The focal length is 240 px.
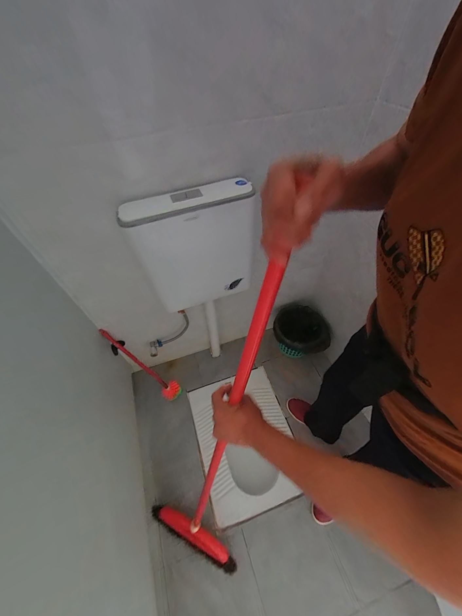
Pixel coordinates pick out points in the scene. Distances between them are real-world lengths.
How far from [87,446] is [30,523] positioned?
0.304 m

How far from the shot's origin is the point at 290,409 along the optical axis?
3.973ft

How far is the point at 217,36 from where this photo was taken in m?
0.490

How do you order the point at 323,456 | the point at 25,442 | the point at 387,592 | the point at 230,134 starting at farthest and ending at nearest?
the point at 25,442 > the point at 387,592 > the point at 230,134 > the point at 323,456

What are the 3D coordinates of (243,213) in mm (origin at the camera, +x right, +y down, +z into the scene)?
(36, -271, 674)

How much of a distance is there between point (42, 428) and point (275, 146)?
1.569 metres

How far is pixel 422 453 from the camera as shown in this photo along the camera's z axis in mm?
361

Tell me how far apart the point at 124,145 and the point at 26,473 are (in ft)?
4.602

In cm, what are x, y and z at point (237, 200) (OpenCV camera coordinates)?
(1.7, -28.9, 63.2)

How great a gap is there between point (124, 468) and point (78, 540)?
278mm

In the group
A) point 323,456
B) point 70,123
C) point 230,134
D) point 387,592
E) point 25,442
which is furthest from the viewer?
point 25,442

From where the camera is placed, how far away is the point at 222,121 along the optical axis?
605 millimetres

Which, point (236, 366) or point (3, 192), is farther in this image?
point (236, 366)

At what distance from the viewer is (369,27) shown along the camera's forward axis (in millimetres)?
531

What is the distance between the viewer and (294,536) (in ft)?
3.110

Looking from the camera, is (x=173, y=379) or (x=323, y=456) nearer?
(x=323, y=456)

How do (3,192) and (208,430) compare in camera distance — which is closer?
(3,192)

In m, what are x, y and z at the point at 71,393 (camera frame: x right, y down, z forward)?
(-0.845, 0.455, 1.247)

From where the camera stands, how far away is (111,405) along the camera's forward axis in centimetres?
130.4

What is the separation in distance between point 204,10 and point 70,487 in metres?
1.662

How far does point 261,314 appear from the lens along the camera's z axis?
312mm

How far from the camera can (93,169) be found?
0.601 m

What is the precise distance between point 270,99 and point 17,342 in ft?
4.370
